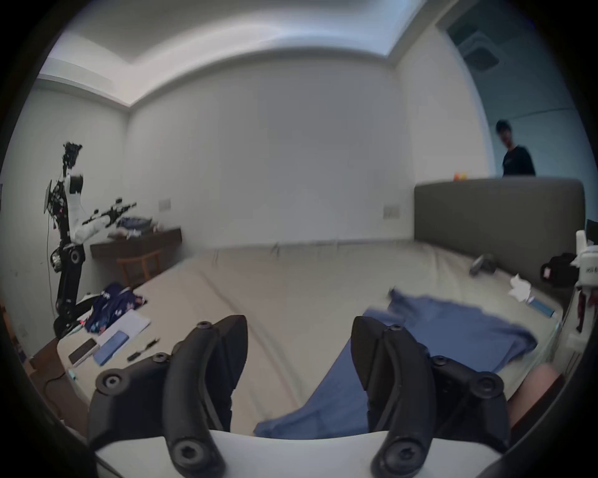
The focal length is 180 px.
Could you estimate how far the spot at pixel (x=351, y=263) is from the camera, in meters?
1.000m.
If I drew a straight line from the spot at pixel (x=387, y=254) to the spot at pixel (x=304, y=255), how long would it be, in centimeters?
56.1cm.
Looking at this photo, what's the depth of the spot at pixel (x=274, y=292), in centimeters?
71.2cm.
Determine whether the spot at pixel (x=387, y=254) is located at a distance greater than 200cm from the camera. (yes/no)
No.
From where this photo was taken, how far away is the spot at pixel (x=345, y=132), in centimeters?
131.0cm.
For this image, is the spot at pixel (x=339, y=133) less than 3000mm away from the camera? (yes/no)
Yes.
